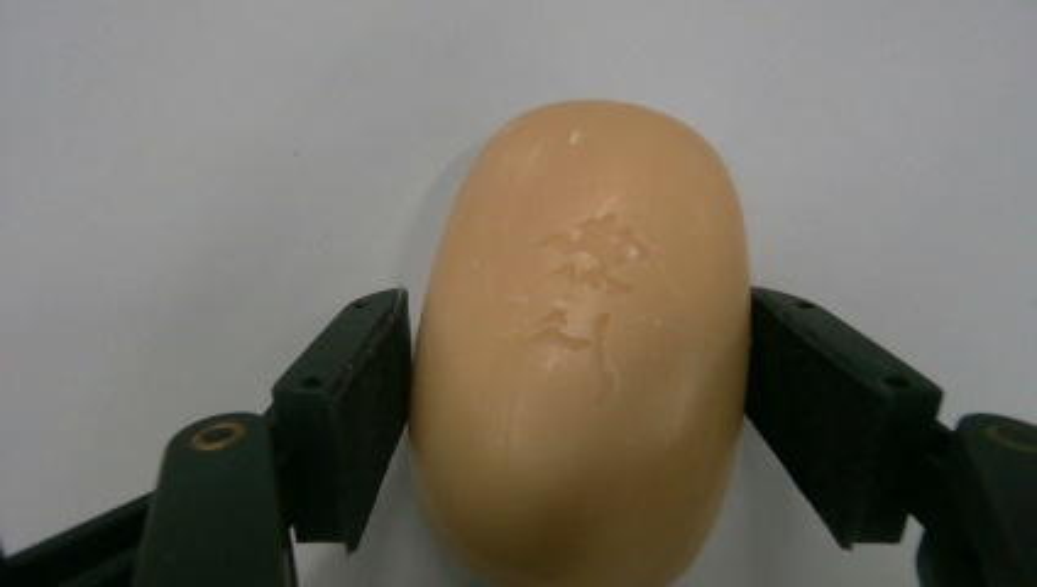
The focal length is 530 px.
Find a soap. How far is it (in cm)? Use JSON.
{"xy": [580, 355], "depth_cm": 7.5}
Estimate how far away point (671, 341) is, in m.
0.077
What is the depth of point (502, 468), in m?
0.073
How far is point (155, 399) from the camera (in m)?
0.110
